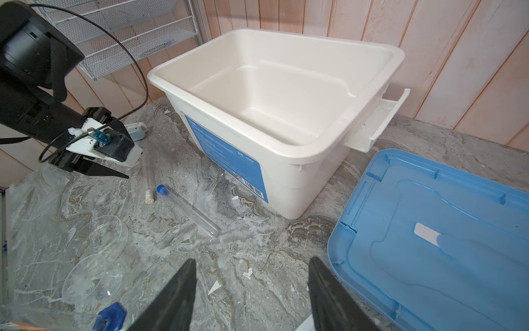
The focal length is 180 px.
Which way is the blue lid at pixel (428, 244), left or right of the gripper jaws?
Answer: right
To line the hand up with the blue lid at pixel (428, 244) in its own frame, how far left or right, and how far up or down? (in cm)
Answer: right: 23.5 cm, down: 11.1 cm
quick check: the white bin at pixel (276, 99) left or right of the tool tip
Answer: right
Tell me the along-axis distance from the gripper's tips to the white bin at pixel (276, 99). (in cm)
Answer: 38.2 cm
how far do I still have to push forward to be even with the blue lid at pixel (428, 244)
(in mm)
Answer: 107 mm
